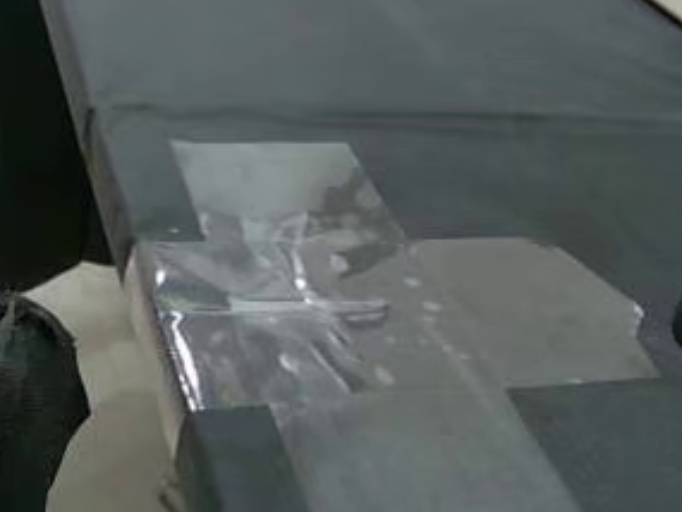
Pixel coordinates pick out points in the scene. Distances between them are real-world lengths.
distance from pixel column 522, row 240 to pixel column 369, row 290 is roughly 5.9 centimeters
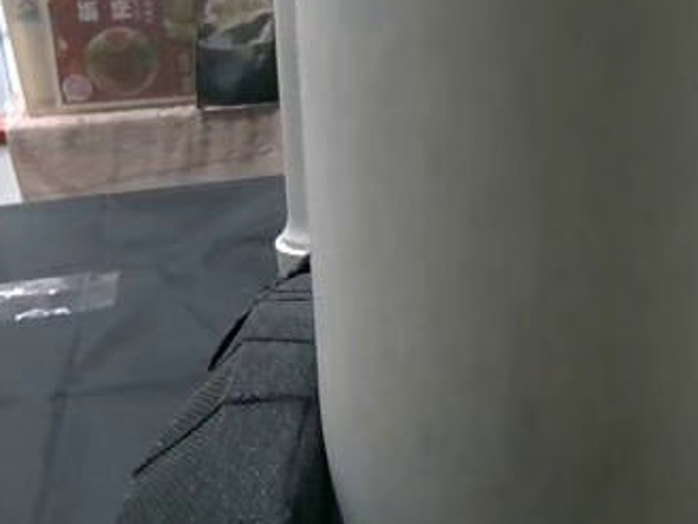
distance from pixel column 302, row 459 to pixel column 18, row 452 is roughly 42.3 centimeters
